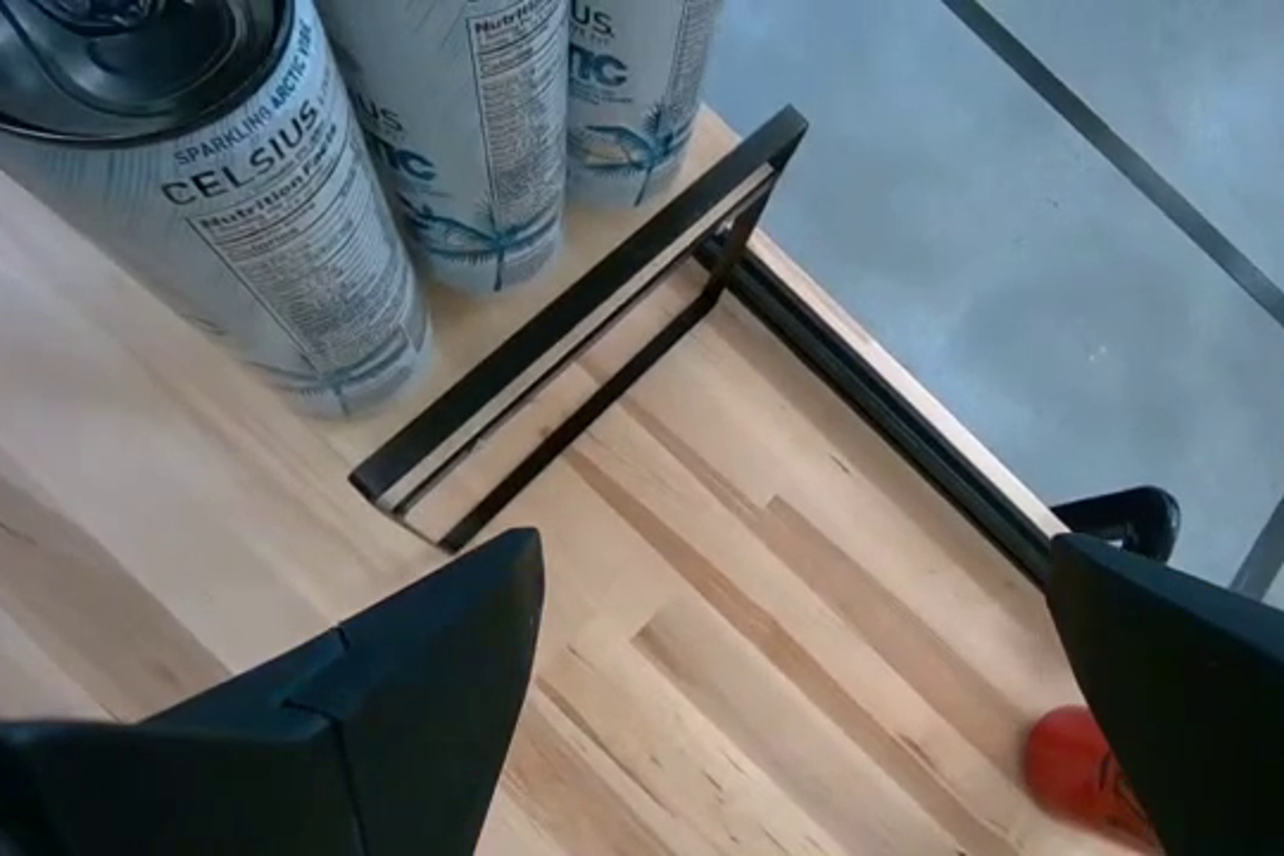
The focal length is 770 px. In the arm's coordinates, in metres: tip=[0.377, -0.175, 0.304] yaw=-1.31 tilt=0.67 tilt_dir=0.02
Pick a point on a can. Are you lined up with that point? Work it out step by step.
Can: pixel (160, 108)
Where the gripper would land if lowered straight down: (651, 630)
Offset right in the image ≈ -0.101 m
Offset up in the image ≈ 0.066 m
Image right, in the arm's axes = (cos(yaw), sin(yaw)) = (cos(-1.31), sin(-1.31)) = (0.258, -0.966)
Image up, in the arm's axes = (-sin(yaw), cos(yaw)) = (0.966, 0.258)
Move = offset right × image right + offset up × image up = -0.101 × (0.258, -0.966) + 0.066 × (0.966, 0.258) = (0.038, 0.115) m
Goal = tip + move = (0.377, -0.175) + (0.038, 0.115) = (0.415, -0.060) m
Distance to move = √(0.038² + 0.115²) = 0.121 m
Lined up (within 0.02 m)? 0.121 ≥ 0.02, so no
